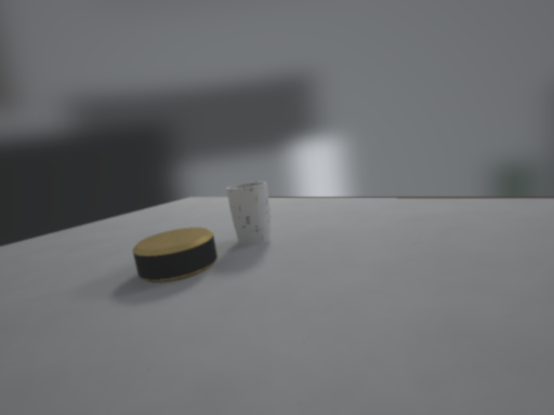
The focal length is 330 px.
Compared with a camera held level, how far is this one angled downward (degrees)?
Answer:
11
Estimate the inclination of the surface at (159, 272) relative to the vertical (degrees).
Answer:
0
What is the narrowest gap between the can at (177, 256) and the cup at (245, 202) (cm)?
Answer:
3.9
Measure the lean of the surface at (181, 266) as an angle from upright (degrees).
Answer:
0
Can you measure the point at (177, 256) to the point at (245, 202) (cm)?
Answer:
10.9
